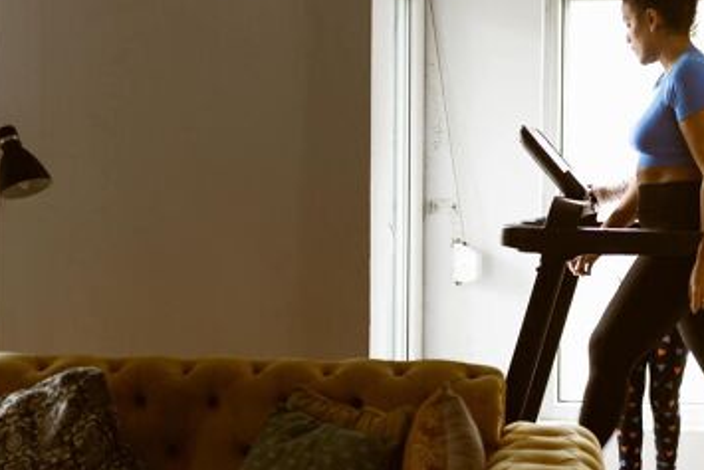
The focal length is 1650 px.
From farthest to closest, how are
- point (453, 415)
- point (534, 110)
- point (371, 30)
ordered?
point (534, 110) > point (371, 30) > point (453, 415)

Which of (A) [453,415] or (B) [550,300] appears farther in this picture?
(B) [550,300]

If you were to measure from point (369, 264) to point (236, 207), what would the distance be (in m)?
0.39

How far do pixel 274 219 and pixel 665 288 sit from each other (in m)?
1.10

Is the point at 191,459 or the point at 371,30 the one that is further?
the point at 371,30

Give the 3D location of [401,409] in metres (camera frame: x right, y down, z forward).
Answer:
(0.10, 0.36, 3.40)

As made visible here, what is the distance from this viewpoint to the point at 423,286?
580cm

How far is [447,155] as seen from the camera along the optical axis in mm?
5758

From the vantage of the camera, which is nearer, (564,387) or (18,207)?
(18,207)

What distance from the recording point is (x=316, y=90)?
14.4ft

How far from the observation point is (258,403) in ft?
11.6

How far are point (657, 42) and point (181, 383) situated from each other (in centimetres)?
177

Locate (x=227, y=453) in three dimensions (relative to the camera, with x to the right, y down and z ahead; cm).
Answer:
(-26, 46, 351)

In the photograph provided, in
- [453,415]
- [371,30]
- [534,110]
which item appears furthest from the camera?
[534,110]

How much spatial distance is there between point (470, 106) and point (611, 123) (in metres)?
0.51

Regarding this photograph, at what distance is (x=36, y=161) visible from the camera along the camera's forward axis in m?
4.00

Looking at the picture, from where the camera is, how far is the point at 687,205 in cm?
454

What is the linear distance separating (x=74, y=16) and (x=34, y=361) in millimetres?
1144

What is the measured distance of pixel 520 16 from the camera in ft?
18.6

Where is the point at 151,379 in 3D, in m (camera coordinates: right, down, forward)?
(-0.43, 0.31, 3.62)

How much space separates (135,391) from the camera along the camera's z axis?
3.61m

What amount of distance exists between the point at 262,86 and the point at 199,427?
1176mm

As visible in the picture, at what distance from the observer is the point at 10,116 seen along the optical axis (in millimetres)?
4426
